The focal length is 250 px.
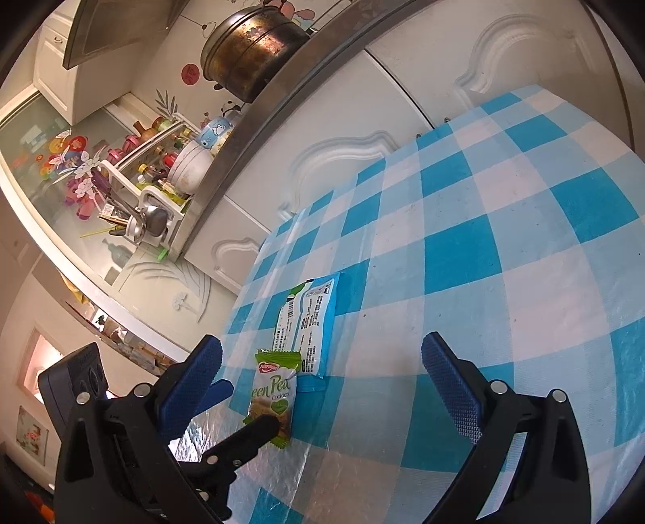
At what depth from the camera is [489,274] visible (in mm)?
127

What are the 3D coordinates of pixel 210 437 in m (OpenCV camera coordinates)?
(-0.142, 0.212, 0.233)

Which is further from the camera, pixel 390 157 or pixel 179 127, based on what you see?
pixel 179 127

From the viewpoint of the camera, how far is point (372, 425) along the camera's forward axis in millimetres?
125

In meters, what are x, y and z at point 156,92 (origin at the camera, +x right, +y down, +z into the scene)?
(-0.798, -0.831, 0.753)

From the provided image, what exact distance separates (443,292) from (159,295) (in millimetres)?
903

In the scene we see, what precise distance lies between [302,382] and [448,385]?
0.130 m

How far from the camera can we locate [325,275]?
0.890 ft

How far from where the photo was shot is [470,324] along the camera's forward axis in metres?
0.120

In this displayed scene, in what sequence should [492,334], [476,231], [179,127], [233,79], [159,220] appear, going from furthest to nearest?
[179,127]
[159,220]
[233,79]
[476,231]
[492,334]

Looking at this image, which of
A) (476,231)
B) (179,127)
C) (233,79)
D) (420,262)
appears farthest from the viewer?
(179,127)

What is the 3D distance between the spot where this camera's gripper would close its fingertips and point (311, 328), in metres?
0.074

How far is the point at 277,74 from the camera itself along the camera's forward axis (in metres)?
0.264

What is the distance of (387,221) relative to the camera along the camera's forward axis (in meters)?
0.244

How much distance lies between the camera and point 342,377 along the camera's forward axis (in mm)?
165

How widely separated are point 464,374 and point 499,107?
0.314 meters

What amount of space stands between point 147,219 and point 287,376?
670 mm

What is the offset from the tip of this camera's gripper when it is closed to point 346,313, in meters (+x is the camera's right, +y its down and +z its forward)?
(0.017, 0.002, 0.077)

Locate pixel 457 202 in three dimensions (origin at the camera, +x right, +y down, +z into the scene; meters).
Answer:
(0.112, -0.054, 0.182)

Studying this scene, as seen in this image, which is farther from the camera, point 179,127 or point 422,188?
point 179,127

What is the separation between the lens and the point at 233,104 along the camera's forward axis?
802 mm

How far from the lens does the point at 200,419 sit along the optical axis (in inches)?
10.94

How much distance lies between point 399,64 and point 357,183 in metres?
0.197

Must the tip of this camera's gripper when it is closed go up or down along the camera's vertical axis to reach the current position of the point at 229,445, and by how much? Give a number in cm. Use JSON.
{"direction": "down", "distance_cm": 6.3}

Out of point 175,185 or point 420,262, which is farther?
point 175,185

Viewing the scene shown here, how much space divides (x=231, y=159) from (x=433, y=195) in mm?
353

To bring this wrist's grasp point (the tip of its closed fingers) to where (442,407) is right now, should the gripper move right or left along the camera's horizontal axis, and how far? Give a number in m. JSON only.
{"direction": "right", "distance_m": 0.060}
